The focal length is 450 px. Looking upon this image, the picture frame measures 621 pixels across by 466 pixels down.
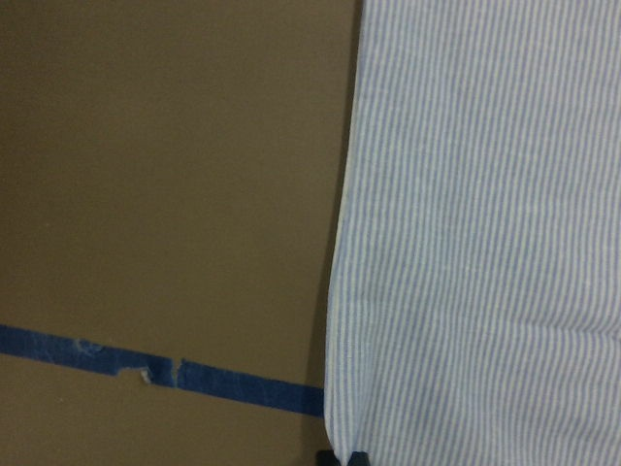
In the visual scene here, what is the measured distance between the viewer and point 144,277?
0.156 m

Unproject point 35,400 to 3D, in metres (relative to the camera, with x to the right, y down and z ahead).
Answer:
(-0.096, 0.057, 0.156)

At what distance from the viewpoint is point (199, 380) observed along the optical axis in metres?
0.156

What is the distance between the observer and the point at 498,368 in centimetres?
15.7

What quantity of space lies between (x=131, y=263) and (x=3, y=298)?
0.152 ft

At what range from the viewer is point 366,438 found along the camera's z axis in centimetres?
15.6

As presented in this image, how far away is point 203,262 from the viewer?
156 millimetres

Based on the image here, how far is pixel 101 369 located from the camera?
6.15 inches

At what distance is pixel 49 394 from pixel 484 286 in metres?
0.156

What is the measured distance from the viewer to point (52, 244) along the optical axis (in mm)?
156

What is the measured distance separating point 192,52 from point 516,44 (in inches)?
4.43

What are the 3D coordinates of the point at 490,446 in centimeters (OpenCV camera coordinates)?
(6.2, 7.2, 15.5)

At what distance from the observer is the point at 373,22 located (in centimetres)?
15.6

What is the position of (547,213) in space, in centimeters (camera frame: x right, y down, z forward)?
(8.2, -0.8, 15.7)

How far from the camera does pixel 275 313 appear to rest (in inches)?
6.16

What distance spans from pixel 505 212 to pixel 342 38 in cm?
8.3

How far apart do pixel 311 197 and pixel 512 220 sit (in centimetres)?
7.0

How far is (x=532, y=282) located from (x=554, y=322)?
0.054 feet
